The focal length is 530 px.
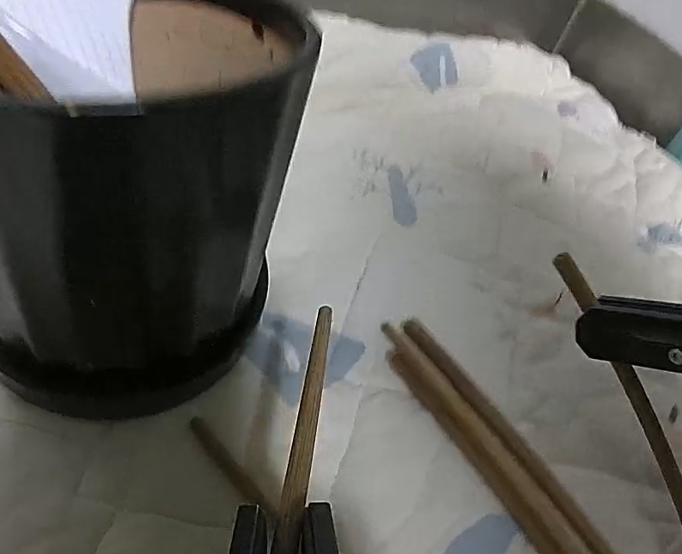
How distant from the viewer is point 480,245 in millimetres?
269

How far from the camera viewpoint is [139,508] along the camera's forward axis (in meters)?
0.14

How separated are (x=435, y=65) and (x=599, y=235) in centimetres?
16.1

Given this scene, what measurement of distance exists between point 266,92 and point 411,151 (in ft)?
0.70

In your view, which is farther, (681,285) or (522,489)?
(681,285)

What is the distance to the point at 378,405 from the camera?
18.7 cm

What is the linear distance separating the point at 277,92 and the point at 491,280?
17.5 cm

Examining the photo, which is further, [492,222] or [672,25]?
[672,25]

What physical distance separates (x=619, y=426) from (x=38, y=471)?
24.1cm

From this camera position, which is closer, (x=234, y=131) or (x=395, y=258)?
(x=234, y=131)

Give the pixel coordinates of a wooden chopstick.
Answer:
(307, 412)

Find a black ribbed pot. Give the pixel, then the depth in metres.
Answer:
(116, 197), 0.099 metres

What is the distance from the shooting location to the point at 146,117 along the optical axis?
3.46 inches

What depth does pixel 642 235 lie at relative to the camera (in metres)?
0.35

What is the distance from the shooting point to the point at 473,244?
0.877 ft

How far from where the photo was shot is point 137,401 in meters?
0.15

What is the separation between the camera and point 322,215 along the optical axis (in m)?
0.25

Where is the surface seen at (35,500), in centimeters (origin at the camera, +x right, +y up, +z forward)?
(-9.1, -6.4, 12.8)

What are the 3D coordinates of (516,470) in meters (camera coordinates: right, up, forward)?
(0.068, -0.070, 0.184)
